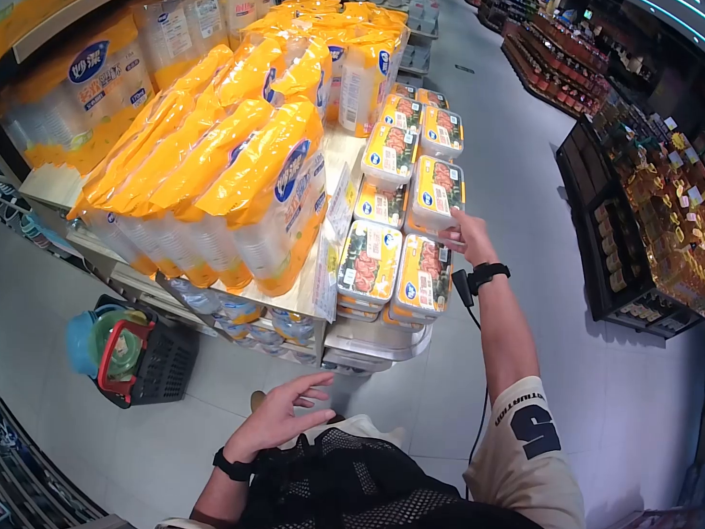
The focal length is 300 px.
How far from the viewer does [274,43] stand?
54.6 centimetres

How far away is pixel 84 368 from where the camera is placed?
2.229ft

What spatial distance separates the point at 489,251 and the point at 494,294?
0.085 metres

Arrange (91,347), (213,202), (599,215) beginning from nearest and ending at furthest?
1. (213,202)
2. (91,347)
3. (599,215)

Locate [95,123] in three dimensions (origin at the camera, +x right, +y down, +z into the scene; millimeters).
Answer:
(-496, -272, 357)

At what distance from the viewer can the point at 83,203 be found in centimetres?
29.6

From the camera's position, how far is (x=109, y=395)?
2.063 feet

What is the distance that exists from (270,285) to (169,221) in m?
0.226

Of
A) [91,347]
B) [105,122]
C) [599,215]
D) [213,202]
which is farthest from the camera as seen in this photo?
[599,215]

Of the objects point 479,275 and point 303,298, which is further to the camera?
point 303,298

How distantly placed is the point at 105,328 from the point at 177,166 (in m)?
0.785

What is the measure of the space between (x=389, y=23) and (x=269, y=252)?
2.453 feet

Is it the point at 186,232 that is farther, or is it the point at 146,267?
the point at 146,267

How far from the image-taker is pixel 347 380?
50.60 inches

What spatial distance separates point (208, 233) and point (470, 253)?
0.453m

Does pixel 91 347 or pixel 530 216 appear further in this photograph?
pixel 530 216

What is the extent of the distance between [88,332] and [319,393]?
2.749ft

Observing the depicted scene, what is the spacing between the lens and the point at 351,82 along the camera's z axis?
24.89 inches

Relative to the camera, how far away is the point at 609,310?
1.692m

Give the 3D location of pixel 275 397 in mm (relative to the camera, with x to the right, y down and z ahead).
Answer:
(-100, 175, 350)

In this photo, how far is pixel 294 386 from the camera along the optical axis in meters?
0.373

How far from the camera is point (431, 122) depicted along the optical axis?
2.381ft

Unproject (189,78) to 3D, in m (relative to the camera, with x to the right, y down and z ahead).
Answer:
(-0.338, -0.391, 0.458)
